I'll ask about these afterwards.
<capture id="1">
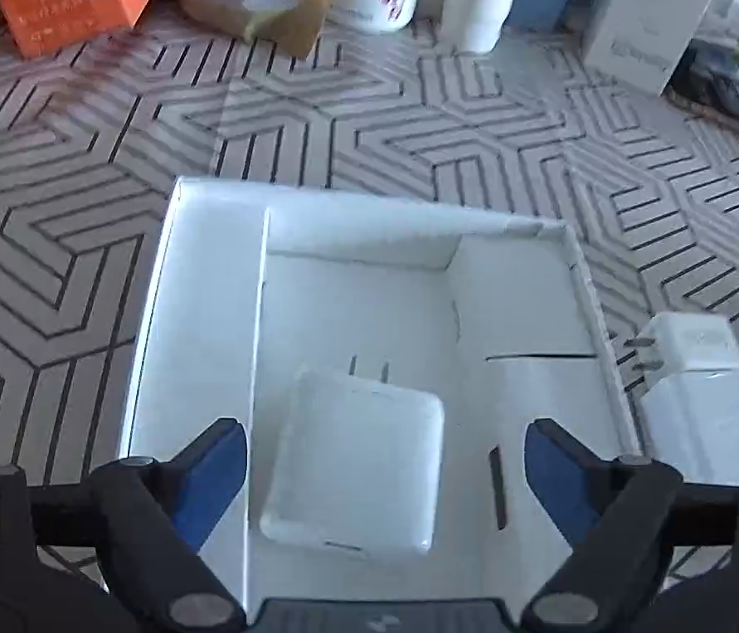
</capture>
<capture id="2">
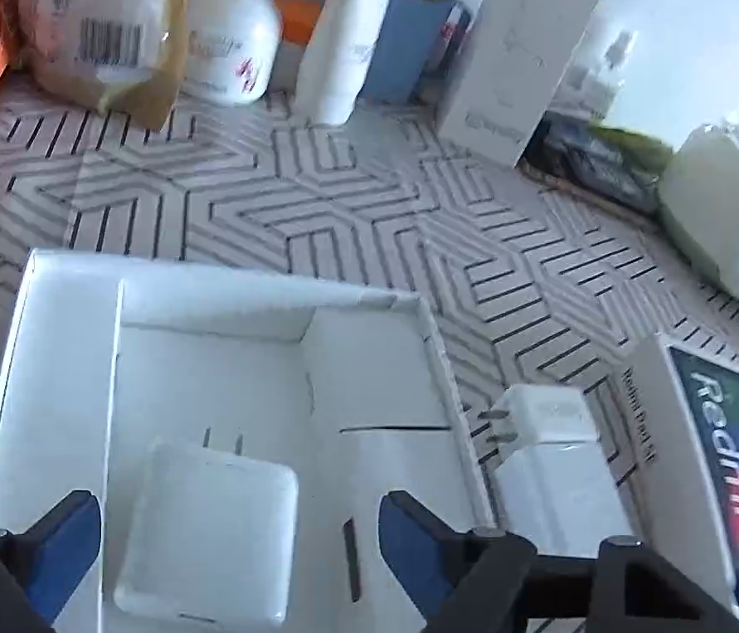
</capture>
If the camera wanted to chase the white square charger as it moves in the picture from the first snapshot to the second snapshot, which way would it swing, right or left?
left
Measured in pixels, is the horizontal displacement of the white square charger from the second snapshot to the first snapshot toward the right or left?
right
